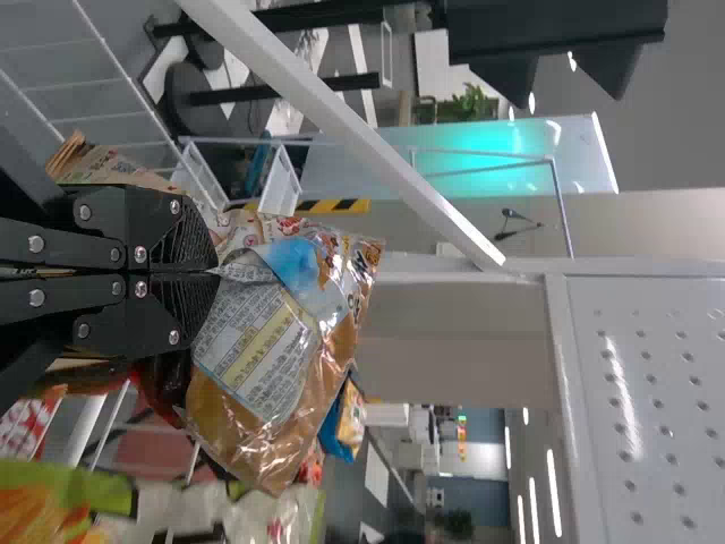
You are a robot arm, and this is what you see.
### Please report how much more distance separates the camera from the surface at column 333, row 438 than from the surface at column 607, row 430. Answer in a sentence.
How much farther the surface at column 333, row 438 is than the surface at column 607, row 430 from the camera: 43.3 inches.

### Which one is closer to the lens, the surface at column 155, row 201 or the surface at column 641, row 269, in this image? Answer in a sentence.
Measured from the camera, the closer of the surface at column 155, row 201 and the surface at column 641, row 269 is the surface at column 155, row 201.

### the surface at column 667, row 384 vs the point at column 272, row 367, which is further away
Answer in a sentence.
Looking at the surface at column 667, row 384 and the point at column 272, row 367, the one further back is the surface at column 667, row 384.

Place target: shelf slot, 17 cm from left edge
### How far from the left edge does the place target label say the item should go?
The label says 17 cm from the left edge.

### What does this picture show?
A black gripper holds a shiny brown snack bag beside white metal shelving, with other colourful packages nearby and a bright indoor space behind, all seen sideways.

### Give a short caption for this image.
Robot gripper holding a snack package

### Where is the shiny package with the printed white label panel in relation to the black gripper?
It is held between the jaws of the black gripper.

